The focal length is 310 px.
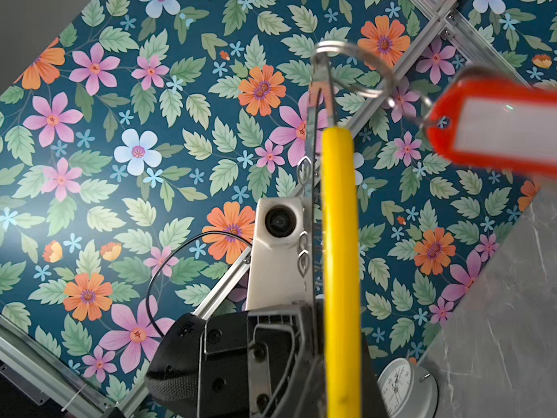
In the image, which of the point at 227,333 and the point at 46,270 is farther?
the point at 46,270

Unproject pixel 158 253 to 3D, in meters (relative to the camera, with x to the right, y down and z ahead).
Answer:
(-0.228, 0.082, 0.691)

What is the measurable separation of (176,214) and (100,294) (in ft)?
0.66

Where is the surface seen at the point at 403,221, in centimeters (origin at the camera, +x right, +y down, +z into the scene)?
(28.3, 2.8, 66.0)

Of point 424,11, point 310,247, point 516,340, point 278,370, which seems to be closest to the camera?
point 278,370

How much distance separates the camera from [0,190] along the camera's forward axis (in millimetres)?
708

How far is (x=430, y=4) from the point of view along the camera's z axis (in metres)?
0.61

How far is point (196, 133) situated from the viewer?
68.3cm

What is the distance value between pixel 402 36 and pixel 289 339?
0.69 meters

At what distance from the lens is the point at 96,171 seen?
0.70m

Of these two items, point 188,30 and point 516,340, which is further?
point 188,30

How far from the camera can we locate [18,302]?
70.6 centimetres

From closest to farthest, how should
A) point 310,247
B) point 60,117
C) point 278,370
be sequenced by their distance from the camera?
point 278,370 < point 310,247 < point 60,117

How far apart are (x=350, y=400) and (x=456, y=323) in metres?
0.61

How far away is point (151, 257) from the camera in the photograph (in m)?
0.69

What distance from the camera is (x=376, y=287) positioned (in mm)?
670

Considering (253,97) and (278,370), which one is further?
(253,97)

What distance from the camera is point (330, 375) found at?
6.2 cm

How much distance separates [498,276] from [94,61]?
88.0cm

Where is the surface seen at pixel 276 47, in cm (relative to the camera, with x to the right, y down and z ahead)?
(0.1, -32.3, 66.3)

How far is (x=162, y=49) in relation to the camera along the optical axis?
0.68 m

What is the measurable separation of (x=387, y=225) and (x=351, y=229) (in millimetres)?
645

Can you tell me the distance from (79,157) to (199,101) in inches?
9.92
